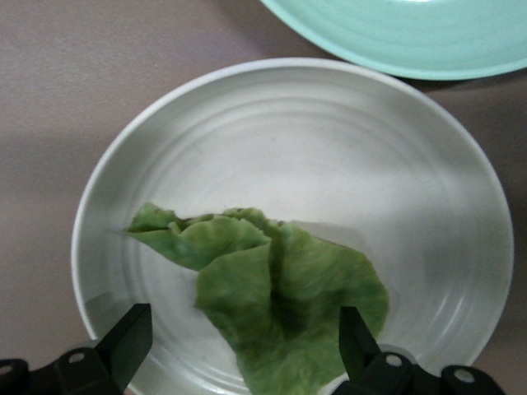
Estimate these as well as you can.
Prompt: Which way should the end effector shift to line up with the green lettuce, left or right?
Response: right

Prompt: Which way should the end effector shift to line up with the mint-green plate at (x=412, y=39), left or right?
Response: right

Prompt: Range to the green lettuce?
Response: 150 mm

